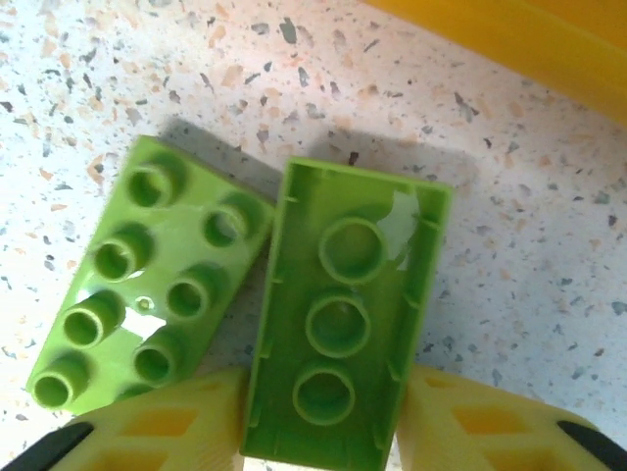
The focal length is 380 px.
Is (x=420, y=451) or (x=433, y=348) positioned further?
(x=433, y=348)

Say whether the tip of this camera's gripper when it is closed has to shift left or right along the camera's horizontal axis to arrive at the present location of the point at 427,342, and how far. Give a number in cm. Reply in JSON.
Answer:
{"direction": "right", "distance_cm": 2.5}

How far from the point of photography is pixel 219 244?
0.08m

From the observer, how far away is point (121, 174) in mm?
76

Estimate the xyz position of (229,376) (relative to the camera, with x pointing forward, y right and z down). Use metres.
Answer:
(0.082, -0.018, 0.029)

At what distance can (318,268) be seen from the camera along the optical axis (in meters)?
0.08

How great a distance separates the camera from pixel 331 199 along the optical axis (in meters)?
0.08

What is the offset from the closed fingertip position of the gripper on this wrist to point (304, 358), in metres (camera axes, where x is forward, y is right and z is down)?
(-0.008, -0.004, -0.008)

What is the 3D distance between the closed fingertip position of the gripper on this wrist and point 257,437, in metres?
0.02

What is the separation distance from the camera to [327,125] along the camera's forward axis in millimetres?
82

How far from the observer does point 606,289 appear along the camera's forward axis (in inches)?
3.46

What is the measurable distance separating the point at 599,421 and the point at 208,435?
9.4 centimetres

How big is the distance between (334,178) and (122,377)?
0.06 m

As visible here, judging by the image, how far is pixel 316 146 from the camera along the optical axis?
8.3 cm

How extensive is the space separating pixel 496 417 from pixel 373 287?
33mm

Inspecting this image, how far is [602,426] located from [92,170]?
0.447 feet

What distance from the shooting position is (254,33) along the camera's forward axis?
79 millimetres

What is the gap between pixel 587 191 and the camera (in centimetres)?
8.4

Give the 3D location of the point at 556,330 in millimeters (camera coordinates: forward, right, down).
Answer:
(90, 57, 21)

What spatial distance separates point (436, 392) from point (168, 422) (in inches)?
2.00

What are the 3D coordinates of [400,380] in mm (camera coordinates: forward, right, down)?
(79, 18, 29)

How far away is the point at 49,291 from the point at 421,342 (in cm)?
8.9
